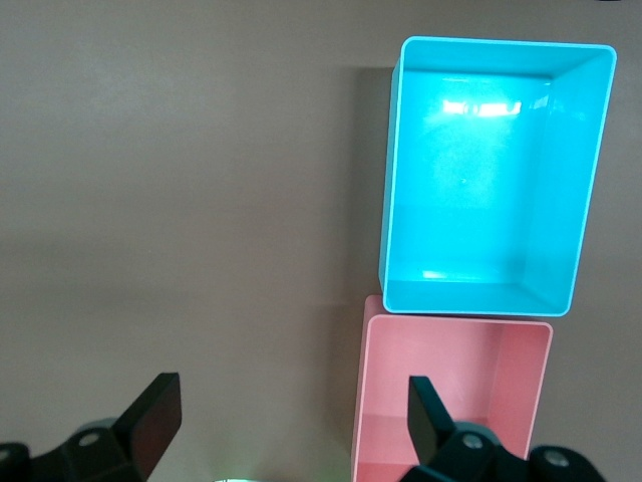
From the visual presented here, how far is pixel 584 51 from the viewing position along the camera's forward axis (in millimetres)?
436

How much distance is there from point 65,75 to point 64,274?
0.909 ft

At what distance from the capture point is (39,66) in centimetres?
50.5

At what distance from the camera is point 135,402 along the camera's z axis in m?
0.126

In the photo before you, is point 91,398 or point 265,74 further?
point 91,398

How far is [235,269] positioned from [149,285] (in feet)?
0.427

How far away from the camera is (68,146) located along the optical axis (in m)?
0.528

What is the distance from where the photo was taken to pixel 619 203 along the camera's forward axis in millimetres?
557

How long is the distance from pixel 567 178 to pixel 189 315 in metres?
0.554

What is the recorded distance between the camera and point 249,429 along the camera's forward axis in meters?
0.633

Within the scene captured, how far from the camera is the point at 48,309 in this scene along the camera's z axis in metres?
0.579

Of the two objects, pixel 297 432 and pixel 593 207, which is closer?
pixel 593 207

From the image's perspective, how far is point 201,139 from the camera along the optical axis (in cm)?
52.9

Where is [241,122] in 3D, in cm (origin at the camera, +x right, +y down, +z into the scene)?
(-11.2, -16.4, 52.6)

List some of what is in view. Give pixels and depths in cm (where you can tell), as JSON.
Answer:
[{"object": "pink bin", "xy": [365, 401]}, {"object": "blue bin", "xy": [392, 201], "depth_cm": 45.2}]

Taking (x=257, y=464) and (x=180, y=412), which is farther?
(x=257, y=464)

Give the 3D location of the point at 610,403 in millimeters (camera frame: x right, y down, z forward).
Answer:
(470, 263, 631)

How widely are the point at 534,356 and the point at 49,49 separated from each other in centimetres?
76.3
